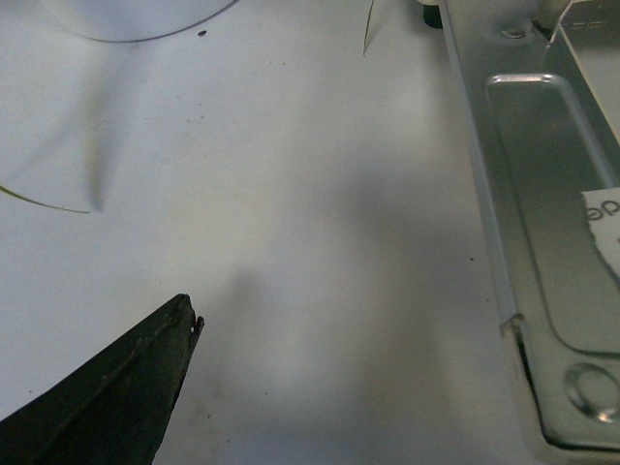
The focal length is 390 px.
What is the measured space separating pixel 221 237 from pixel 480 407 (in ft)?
0.333

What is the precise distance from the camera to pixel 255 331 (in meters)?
0.126

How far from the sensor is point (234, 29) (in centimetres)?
20.6

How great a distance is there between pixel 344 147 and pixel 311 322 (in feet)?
0.243

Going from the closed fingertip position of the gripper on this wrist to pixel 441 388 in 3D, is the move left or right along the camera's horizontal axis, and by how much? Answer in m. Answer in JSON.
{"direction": "right", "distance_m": 0.028}

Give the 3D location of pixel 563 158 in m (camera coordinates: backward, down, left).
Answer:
(-0.091, -0.019, -0.060)

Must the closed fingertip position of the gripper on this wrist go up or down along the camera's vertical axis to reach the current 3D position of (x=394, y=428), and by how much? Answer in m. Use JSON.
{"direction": "down", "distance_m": 0.035}

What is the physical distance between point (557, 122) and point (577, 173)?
1.8 centimetres

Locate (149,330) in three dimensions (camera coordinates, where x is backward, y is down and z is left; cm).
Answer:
(-8.3, 2.0, 3.4)

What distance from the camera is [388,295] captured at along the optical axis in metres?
0.128

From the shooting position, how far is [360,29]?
19.4 cm

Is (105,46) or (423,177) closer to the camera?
(423,177)

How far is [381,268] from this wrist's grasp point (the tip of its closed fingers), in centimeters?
3.5

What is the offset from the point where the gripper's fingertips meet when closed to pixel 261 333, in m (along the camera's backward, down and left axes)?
(-0.024, 0.013, 0.026)

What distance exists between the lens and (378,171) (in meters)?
0.152

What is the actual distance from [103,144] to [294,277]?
0.112m

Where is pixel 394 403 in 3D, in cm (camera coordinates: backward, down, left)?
(-11.2, 4.8, -2.5)

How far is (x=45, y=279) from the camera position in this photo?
144 millimetres

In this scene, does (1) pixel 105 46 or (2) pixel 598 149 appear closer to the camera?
(2) pixel 598 149

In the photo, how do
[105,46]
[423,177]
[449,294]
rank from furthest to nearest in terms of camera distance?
[105,46] > [423,177] > [449,294]

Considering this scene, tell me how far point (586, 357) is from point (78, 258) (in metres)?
0.160

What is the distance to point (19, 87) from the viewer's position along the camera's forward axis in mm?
202

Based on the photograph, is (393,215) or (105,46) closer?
(393,215)

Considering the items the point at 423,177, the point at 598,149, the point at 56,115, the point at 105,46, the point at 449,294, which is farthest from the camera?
the point at 105,46

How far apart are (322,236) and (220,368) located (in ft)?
0.185

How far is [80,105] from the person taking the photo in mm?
190

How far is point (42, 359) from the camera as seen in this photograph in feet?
0.423
